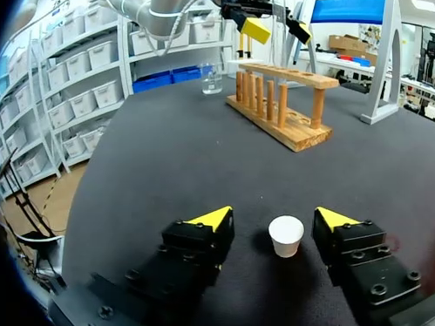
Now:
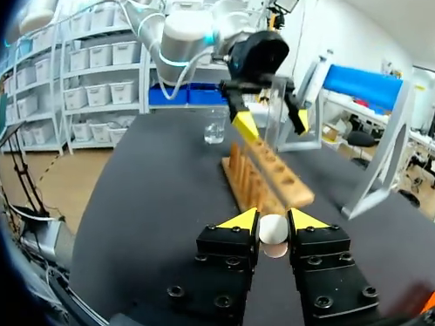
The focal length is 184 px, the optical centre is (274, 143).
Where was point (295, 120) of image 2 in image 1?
[298, 31]
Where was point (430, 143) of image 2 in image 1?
[420, 85]
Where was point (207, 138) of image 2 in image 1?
[205, 90]
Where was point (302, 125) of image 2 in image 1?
[305, 32]
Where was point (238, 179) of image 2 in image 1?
[250, 102]
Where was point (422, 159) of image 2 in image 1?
[414, 107]
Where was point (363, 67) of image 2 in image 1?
[341, 26]
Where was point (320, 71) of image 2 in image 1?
[307, 5]
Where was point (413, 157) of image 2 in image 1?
[406, 105]
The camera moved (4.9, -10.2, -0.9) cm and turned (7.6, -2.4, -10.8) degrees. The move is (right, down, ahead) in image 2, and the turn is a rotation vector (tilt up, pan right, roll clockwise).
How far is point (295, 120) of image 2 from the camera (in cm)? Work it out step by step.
In image 1: (298, 31)
Lens distortion: too large to triangulate
Depth ≈ 30.0 cm
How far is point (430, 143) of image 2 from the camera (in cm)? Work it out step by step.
In image 1: (420, 85)
Lens distortion: too large to triangulate
Depth ≈ 124.1 cm
